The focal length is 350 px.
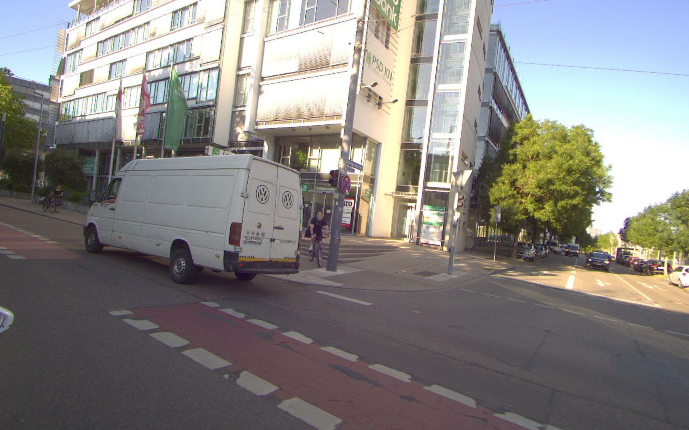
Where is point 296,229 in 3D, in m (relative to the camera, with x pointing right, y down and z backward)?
(-0.99, 0.08, -7.09)

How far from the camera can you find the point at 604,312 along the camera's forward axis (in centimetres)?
1005

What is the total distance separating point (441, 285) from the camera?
446 inches

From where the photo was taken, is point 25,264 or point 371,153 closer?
point 25,264

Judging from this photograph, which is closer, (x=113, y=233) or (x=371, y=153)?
(x=113, y=233)

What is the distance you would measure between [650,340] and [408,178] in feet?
74.2

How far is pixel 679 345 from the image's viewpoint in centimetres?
707

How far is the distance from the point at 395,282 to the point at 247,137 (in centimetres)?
2298

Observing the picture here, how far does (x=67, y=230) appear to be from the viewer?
1376cm

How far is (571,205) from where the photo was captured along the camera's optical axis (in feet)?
78.0

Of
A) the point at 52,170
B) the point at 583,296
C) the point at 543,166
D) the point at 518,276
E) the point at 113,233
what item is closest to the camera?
the point at 113,233

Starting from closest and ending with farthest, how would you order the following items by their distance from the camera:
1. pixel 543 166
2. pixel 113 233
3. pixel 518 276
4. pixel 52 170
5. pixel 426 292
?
1. pixel 113 233
2. pixel 426 292
3. pixel 518 276
4. pixel 543 166
5. pixel 52 170

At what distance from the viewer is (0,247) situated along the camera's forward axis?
832 cm

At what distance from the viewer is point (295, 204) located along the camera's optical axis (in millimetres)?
7041

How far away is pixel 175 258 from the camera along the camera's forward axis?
7.17 m

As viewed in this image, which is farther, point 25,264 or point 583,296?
point 583,296

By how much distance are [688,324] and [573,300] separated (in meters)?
2.79

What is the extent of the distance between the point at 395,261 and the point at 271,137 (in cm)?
1680

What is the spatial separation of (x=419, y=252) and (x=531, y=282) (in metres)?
5.77

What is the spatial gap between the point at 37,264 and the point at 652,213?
145 ft

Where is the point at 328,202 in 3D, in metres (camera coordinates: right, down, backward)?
(-1.51, -1.81, -30.42)

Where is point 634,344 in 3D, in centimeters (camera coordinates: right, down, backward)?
(552, 221, -678)

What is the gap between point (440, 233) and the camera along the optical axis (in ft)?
74.6
